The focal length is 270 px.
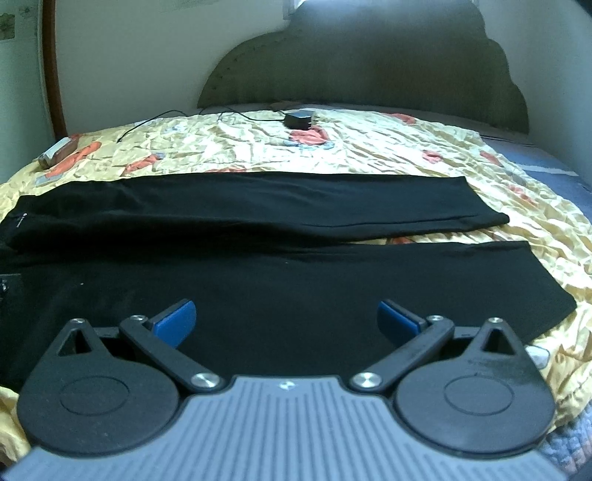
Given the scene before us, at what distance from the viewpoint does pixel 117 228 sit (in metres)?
0.256

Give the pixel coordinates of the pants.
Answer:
(259, 214)

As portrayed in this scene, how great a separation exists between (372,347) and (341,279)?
0.069m

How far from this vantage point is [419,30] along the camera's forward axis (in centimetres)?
95.0

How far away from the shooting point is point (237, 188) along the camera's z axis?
0.363 metres

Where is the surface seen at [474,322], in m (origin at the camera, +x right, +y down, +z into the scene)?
(0.159, 0.076, 0.186)

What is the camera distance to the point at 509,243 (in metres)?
0.268

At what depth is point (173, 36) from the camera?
883mm

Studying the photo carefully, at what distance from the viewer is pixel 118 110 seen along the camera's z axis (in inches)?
39.95

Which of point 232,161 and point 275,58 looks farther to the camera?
point 275,58

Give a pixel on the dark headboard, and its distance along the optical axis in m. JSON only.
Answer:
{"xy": [363, 66], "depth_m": 1.048}

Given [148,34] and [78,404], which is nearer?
[78,404]

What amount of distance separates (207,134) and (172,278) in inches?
17.66

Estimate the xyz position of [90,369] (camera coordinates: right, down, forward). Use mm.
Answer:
(-49, 34, 49)

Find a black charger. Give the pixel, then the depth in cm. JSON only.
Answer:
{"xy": [298, 119], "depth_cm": 63.2}

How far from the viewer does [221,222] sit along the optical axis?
0.268 m

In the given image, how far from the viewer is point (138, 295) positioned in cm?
21.0

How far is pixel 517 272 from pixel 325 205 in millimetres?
251

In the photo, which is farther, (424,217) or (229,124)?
(229,124)

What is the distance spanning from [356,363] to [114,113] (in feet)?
4.479
